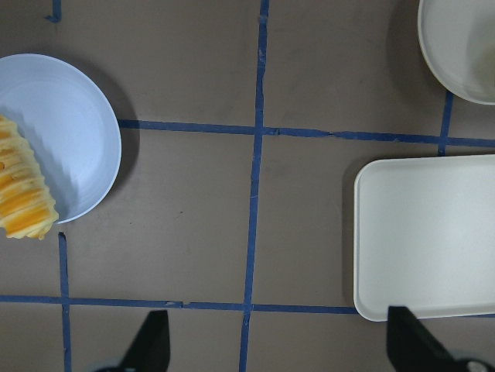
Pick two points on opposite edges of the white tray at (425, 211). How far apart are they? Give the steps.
Physical size ≈ 22.3 cm
Opposite edges: (424, 158), (424, 317)
Apparent size = 317 − 158 = 159 px
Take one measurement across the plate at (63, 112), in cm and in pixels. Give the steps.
Physical size ≈ 18.4 cm
Opposite edges: (26, 54), (102, 198)
Apparent size = √((102 − 26)² + (198 − 54)²) = 163 px
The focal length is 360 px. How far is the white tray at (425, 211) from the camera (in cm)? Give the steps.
Depth = focal length × physical size / apparent size = 360 × 22.3 / 159 = 50.5 cm
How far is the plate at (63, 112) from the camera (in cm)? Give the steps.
Depth = focal length × physical size / apparent size = 360 × 18.4 / 163 = 40.6 cm
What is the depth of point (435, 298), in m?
0.497
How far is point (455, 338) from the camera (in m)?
0.512
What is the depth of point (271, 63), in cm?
43.7
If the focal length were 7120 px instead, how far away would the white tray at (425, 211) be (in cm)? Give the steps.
Depth = focal length × physical size / apparent size = 7120 × 22.3 / 159 = 998.6 cm
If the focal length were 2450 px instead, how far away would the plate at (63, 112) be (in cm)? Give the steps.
Depth = focal length × physical size / apparent size = 2450 × 18.4 / 163 = 276.6 cm
